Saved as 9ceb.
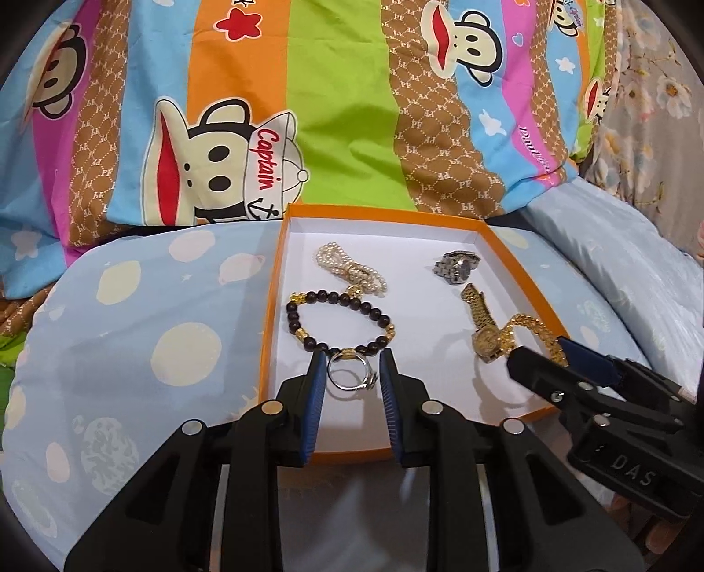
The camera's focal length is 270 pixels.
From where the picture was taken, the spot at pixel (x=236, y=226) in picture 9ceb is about 25 cm away.
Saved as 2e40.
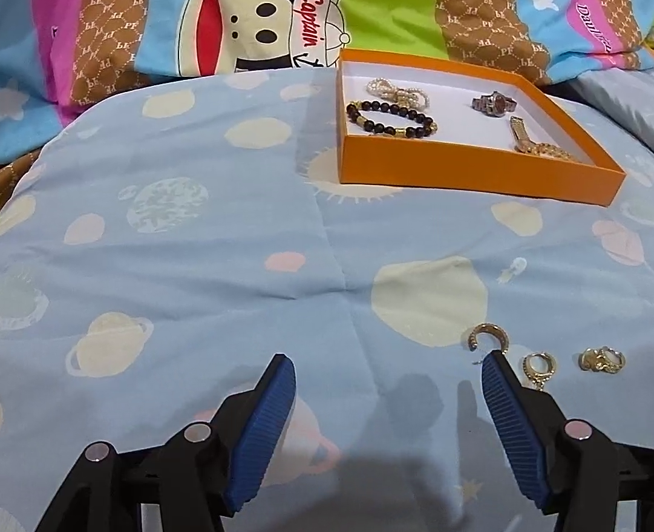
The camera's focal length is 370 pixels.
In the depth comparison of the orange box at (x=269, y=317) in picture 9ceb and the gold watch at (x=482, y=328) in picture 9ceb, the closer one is the orange box.
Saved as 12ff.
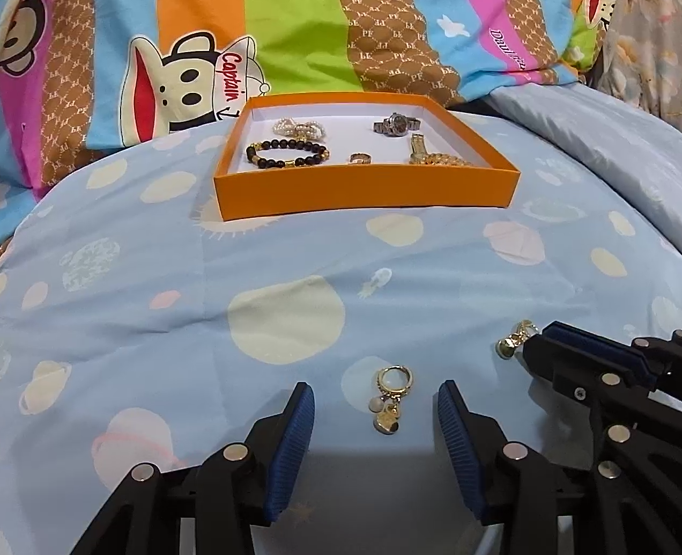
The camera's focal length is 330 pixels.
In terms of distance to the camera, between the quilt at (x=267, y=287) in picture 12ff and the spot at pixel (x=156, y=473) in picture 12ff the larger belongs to the quilt at (x=267, y=287) in picture 12ff.
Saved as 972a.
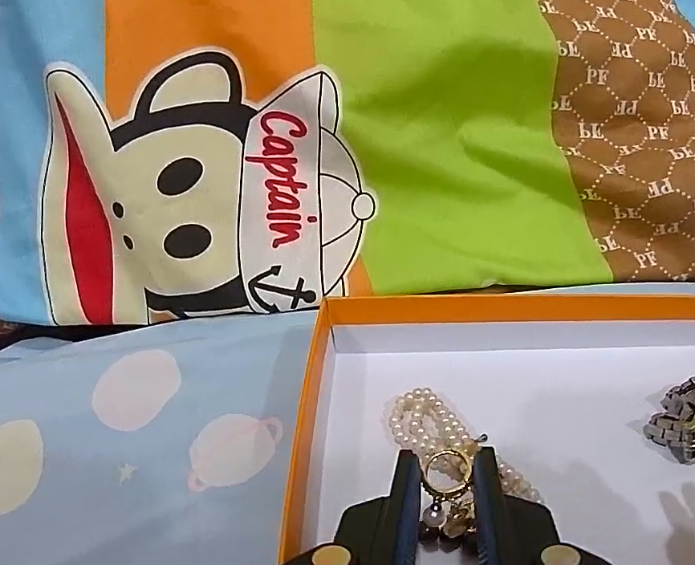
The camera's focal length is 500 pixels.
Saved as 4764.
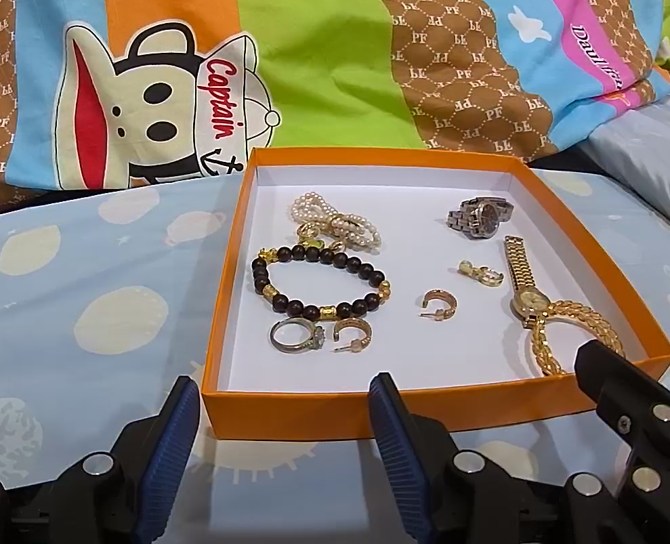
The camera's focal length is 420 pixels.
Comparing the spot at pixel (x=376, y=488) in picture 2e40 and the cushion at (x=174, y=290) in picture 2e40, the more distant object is the cushion at (x=174, y=290) in picture 2e40.
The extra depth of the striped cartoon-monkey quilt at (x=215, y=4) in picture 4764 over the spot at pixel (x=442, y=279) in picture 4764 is 10 cm.
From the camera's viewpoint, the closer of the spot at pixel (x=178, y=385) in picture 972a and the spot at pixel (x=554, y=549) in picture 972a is the spot at pixel (x=554, y=549) in picture 972a.
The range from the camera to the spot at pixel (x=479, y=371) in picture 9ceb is 16 cm.
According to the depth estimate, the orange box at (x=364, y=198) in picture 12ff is 21 cm from the camera.
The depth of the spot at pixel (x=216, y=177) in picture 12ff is 18 cm.
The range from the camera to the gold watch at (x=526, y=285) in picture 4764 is 22 cm.
